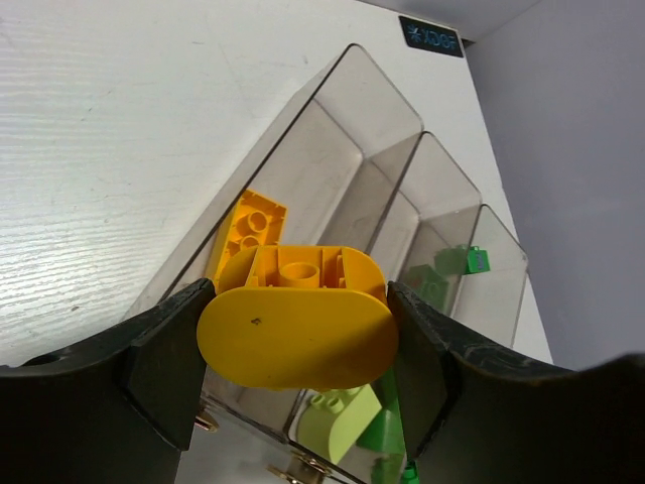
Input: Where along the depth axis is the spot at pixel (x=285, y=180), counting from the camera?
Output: 10.9 in
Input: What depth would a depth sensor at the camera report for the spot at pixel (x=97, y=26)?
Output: 8.6 in
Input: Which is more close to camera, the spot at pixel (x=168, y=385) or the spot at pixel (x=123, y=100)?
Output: the spot at pixel (x=168, y=385)
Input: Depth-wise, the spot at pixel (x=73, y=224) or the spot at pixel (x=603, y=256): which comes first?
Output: the spot at pixel (x=73, y=224)
